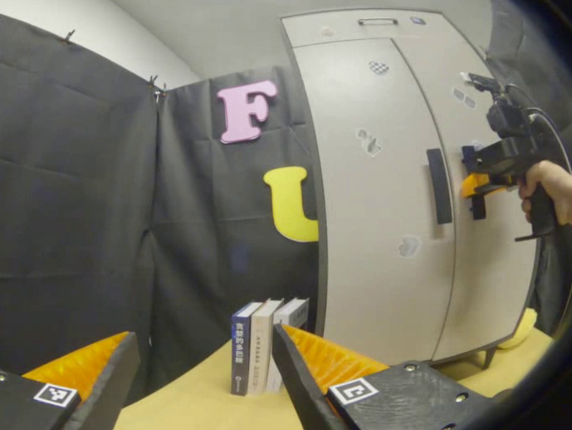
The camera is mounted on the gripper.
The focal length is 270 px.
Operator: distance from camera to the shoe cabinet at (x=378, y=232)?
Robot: 51.3 cm
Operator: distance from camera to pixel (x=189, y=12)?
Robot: 169.7 cm
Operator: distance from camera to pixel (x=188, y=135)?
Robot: 115.2 cm
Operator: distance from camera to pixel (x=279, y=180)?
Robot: 110.6 cm
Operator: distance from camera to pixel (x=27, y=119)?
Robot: 53.5 cm
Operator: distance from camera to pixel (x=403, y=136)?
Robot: 50.5 cm
